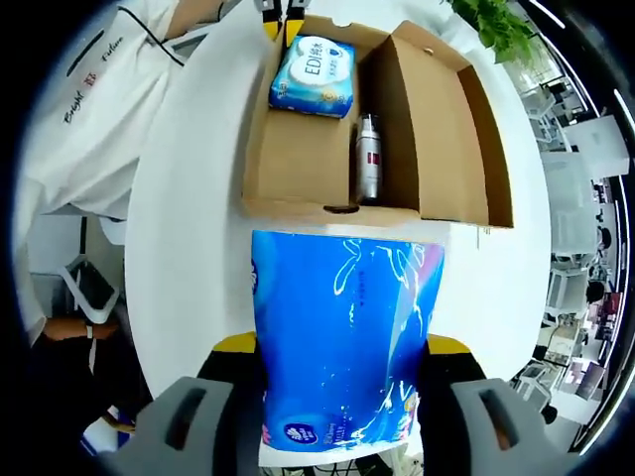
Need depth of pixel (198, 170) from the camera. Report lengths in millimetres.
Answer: 208mm
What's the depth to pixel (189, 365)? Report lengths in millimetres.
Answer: 193mm
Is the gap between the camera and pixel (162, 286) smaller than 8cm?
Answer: no
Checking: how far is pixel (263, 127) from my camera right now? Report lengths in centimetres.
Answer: 20.6cm
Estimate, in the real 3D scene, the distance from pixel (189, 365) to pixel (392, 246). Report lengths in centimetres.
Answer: 29.6cm
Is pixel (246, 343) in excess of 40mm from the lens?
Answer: yes
